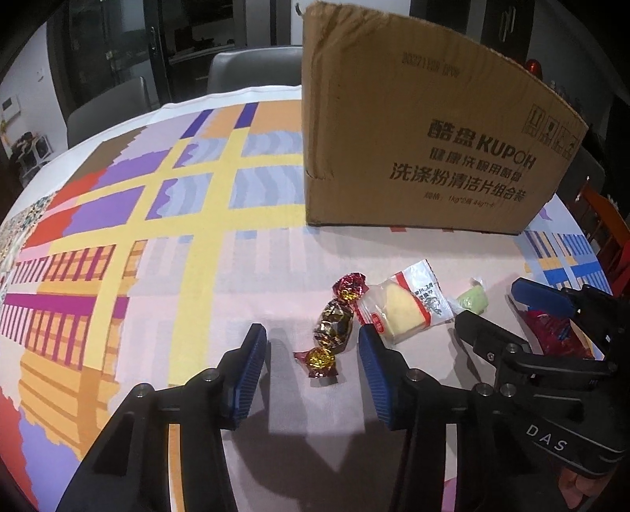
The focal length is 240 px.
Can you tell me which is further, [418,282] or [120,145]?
[120,145]

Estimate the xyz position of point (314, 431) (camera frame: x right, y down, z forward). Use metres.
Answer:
(0.001, 0.084, 0.104)

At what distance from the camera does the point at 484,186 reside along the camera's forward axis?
0.457 feet

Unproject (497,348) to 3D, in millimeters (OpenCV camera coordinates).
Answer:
(91, 40, 88)

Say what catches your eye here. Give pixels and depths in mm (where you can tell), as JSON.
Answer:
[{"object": "foil-wrapped candy", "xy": [333, 323], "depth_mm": 120}, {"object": "red packet", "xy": [556, 335]}, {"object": "box", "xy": [412, 138], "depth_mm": 114}, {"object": "yellow cake slice", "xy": [405, 307], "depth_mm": 135}]

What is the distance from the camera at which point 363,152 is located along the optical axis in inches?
4.91

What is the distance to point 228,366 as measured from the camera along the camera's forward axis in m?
0.082

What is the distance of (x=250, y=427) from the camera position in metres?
0.104

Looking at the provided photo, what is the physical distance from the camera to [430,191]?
0.485ft

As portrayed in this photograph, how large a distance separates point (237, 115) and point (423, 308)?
1.266 ft

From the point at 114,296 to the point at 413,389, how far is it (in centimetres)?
20.1

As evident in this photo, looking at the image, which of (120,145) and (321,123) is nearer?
(321,123)

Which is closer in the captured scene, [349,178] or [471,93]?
[471,93]

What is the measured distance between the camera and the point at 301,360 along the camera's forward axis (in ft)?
0.401

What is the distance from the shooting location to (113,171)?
24.9cm

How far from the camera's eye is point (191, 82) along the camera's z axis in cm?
213.8

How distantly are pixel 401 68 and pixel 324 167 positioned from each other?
74 mm

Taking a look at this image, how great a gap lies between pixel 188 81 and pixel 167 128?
3089mm
